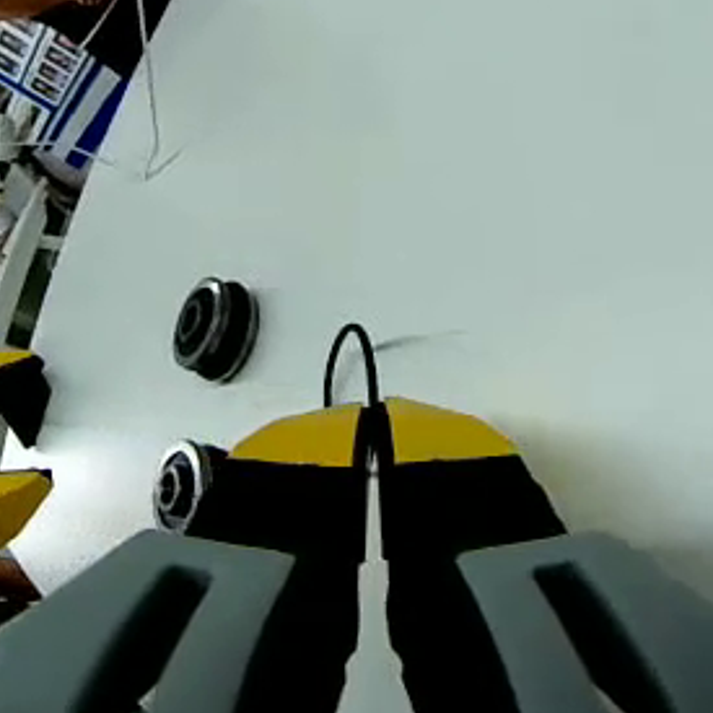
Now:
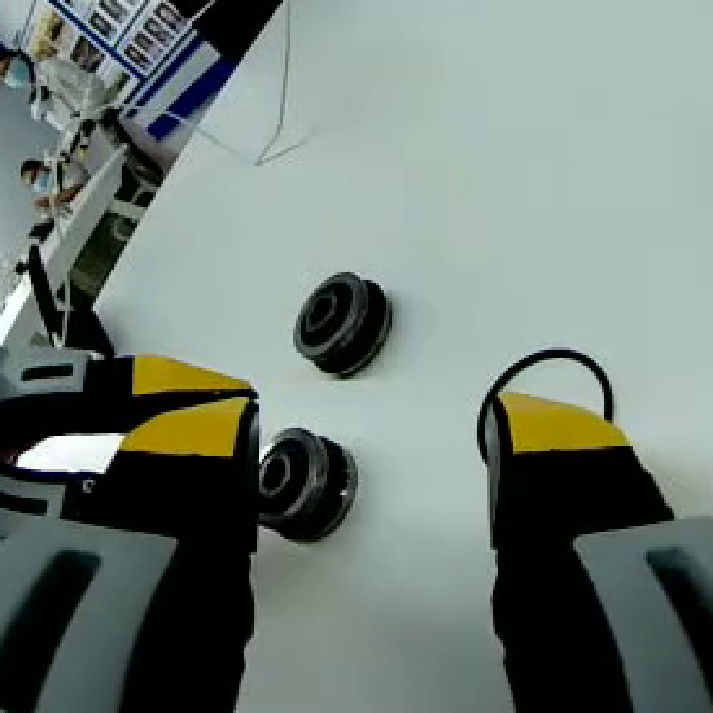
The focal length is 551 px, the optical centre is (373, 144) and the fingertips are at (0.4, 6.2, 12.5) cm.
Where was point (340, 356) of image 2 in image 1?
[214, 362]
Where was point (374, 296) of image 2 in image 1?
[236, 297]
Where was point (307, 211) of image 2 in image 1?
[186, 218]
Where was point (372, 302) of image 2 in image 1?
[233, 303]
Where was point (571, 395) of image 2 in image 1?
[450, 399]
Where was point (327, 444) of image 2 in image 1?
[212, 452]
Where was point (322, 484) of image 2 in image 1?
[205, 494]
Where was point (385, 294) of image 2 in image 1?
[248, 293]
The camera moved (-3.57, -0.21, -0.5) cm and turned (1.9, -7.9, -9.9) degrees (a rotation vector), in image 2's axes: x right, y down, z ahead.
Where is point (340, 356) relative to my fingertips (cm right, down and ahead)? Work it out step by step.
Same point in image 1: (214, 362)
Lens distortion: too large to triangulate
Depth ~ 20.5 cm
Right of the camera ~ -1.3 cm
Down from the camera ~ 8.3 cm
Offset = (right, down, depth) - fingertips = (-1.3, 8.3, 20.5) - (0.4, 6.2, 12.5) = (-1.7, 2.1, 8.0) cm
Would closing now pinch that exact spot? no
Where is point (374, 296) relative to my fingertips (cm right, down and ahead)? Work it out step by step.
Same point in image 1: (236, 297)
Lens distortion: too large to triangulate
Depth ~ 21.5 cm
Right of the camera ~ 0.0 cm
Down from the camera ~ 6.1 cm
Offset = (right, down, depth) - fingertips = (0.0, 6.1, 21.5) - (0.4, 6.2, 12.5) = (-0.4, -0.1, 9.0) cm
Would closing now pinch that exact spot? no
